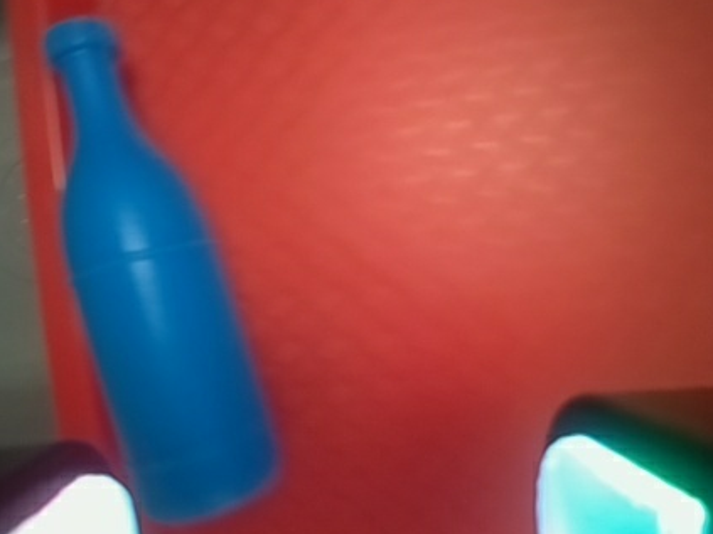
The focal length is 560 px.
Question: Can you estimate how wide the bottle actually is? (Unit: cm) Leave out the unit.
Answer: 3.1

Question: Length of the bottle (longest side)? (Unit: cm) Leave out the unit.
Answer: 11.2

